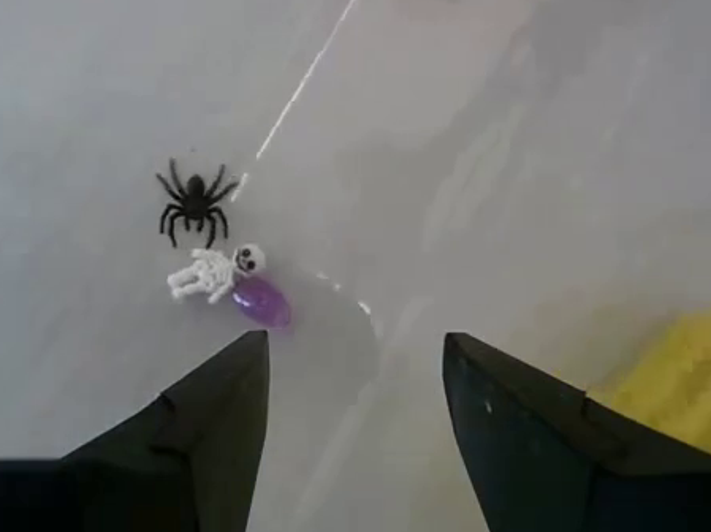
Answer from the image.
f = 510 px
The straight-line distance between the gripper tips and the black spider is four inches.
Relative to the end effector, the white skeleton falls on the left.
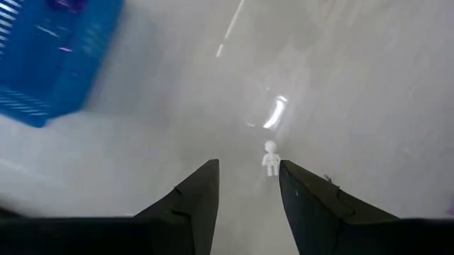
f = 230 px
The straight-line distance between the gripper tips and the blue basket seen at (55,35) is ten inches.
Relative to the end effector, the white skeleton falls on the right.
